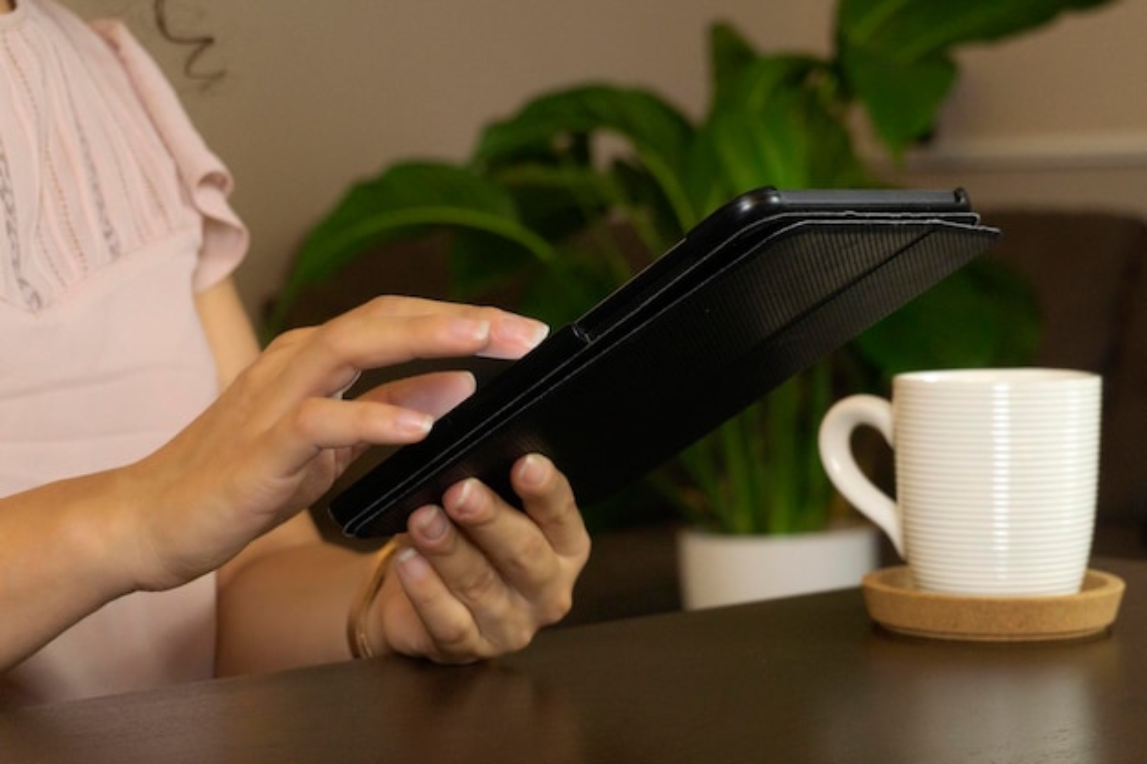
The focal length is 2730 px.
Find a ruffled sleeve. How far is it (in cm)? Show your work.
Position in the image: (185, 156)
Edge pixels: (116, 21), (235, 266)
Size in the image = sqrt((235 - 116)^2 + (266 - 21)^2) = 272 px
True size: about 13.6 cm
Distance from the camera = focal length * true size / size in the image = 2730 * 13.6 / 272 = 136.5 cm
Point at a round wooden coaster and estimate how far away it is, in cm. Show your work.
Position in the image: (992, 611)
Edge pixels: (867, 607), (1116, 612)
Size in the image = sqrt((1116 - 867)^2 + (612 - 607)^2) = 249 px
True size: about 9.5 cm
Distance from the camera = focal length * true size / size in the image = 2730 * 9.5 / 249 = 104.2 cm
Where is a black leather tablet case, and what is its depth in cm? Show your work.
Position in the image: (682, 343)
Edge pixels: (341, 524), (962, 200)
Size in the image = sqrt((962 - 341)^2 + (524 - 200)^2) = 700 px
True size: about 24.1 cm
Distance from the camera = focal length * true size / size in the image = 2730 * 24.1 / 700 = 94.0 cm
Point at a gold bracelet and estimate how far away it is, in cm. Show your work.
Position in the image: (365, 603)
Edge pixels: (350, 656), (391, 539)
Size in the image = sqrt((391 - 350)^2 + (656 - 539)^2) = 124 px
True size: about 5.2 cm
Distance from the camera = focal length * true size / size in the image = 2730 * 5.2 / 124 = 114.5 cm
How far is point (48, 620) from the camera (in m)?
1.023
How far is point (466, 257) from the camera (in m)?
1.947
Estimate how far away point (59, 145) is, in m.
1.302
